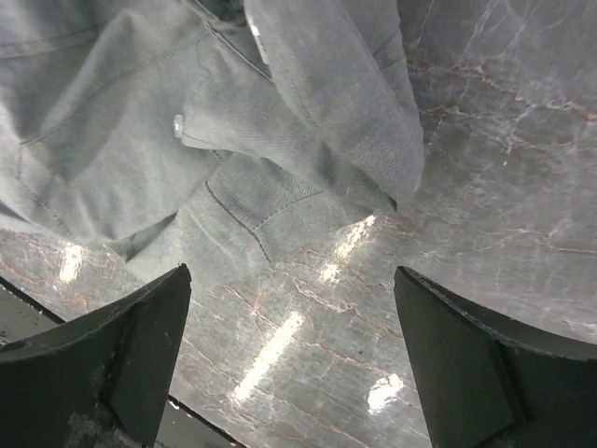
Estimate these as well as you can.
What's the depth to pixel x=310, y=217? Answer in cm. 18.8
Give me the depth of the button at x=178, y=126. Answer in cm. 18.7
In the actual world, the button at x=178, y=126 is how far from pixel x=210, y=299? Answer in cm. 13.1
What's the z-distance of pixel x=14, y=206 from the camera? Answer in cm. 20.2
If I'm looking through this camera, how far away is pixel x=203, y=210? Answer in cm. 18.1
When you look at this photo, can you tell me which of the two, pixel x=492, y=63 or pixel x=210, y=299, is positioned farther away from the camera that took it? pixel x=210, y=299
